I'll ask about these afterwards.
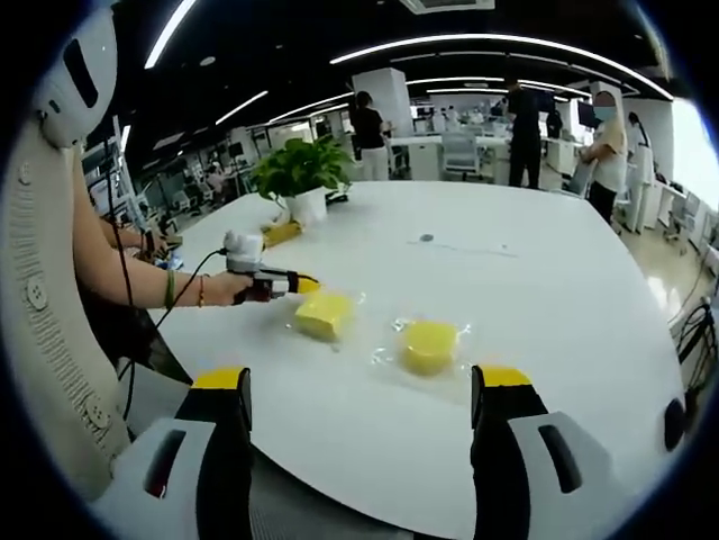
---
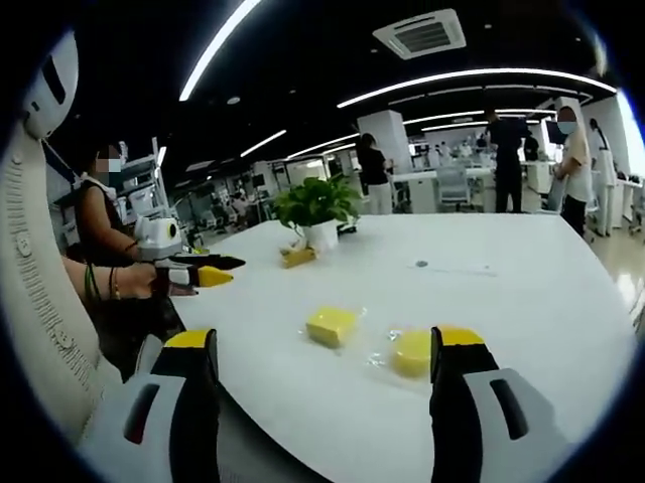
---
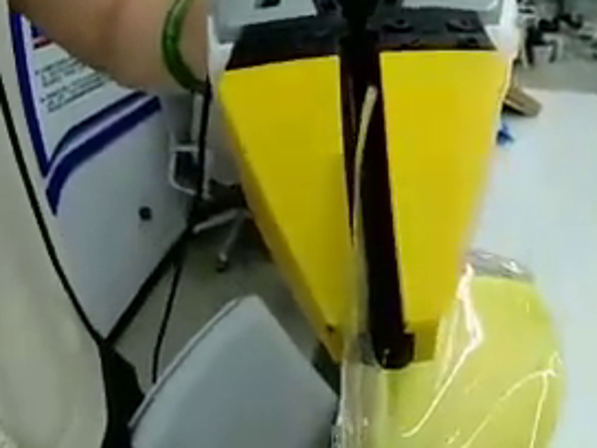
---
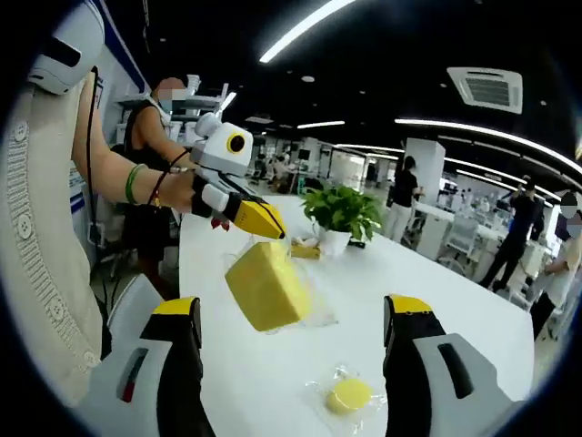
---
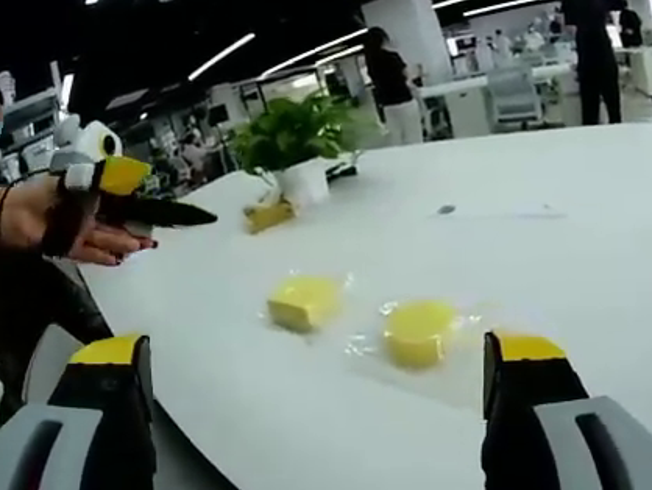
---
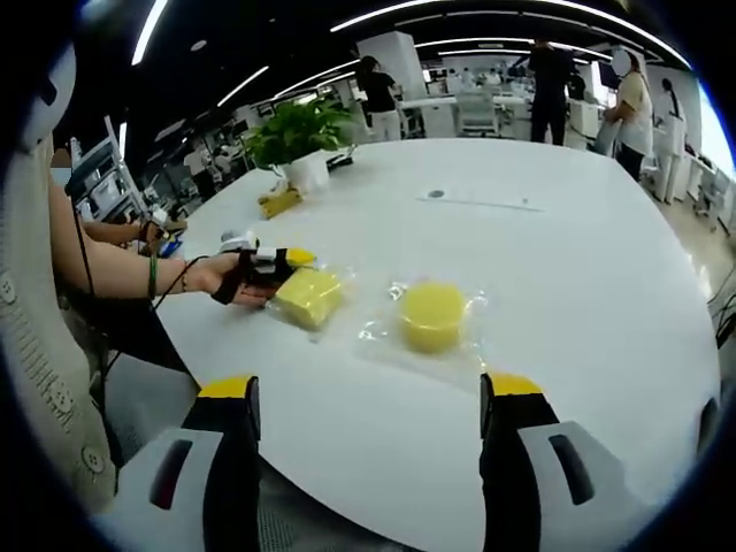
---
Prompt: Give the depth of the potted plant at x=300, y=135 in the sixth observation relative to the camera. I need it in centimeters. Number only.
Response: 62.6

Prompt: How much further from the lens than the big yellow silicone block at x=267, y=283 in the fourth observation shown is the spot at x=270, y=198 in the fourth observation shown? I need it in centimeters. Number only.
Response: 169.9

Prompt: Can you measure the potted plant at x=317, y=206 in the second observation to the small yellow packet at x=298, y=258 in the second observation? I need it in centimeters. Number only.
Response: 22.1

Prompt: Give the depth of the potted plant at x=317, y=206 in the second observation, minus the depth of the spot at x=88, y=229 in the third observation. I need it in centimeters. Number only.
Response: -93.6

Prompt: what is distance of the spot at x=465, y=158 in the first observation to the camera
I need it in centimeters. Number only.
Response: 269.6

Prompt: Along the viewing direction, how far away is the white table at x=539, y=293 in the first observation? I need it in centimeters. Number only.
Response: 37.6

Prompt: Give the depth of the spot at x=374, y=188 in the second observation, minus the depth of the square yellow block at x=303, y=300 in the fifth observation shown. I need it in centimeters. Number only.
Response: 262.5

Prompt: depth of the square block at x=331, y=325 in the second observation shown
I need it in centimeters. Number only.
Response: 40.6

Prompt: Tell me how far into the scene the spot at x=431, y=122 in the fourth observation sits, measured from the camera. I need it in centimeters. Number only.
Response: 293.4

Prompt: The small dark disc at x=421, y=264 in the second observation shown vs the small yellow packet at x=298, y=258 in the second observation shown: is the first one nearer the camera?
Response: Yes.

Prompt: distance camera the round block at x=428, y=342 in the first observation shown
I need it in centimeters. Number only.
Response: 31.0

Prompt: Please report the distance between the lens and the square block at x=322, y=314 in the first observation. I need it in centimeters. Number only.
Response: 39.5

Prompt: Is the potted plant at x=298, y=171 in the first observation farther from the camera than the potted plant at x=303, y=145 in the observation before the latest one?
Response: No.

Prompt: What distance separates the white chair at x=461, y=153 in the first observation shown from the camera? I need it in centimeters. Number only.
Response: 270.2

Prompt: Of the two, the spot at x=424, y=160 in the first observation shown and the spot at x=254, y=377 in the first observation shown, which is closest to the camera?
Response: spot at x=254, y=377 in the first observation shown

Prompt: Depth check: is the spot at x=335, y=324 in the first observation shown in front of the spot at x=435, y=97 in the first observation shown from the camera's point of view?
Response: Yes.

